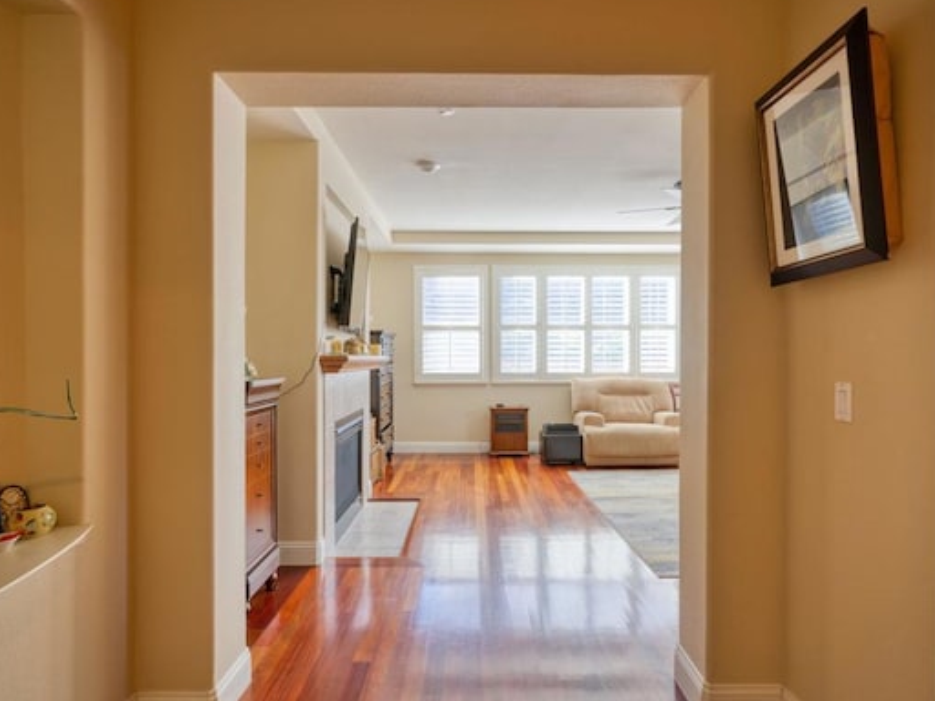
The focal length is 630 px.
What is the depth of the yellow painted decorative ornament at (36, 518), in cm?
173.2
